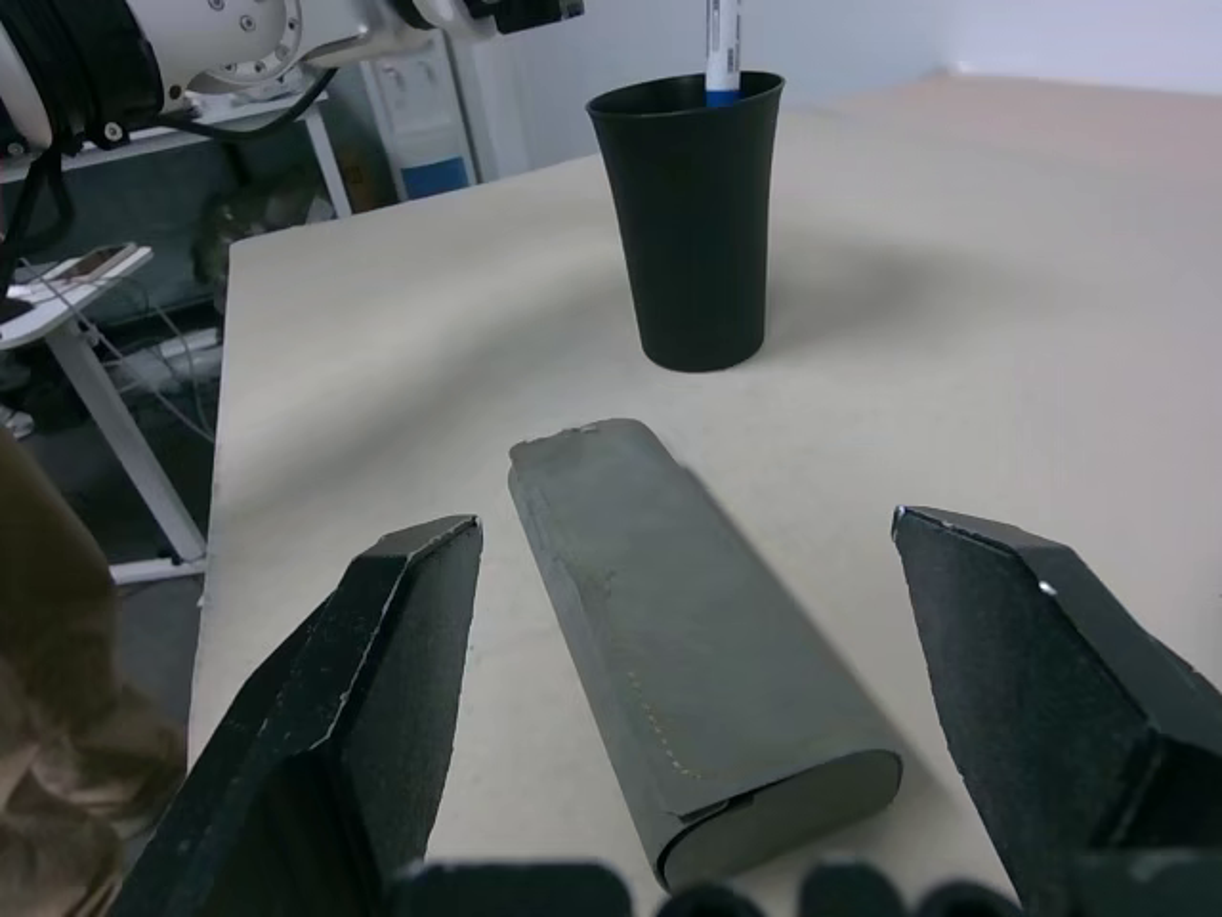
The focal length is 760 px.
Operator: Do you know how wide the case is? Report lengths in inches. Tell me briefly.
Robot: 2.2 in
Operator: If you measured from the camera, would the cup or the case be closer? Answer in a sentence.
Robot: The case is closer.
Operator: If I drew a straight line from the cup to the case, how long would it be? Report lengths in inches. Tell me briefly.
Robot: Estimated: 7.2 in.
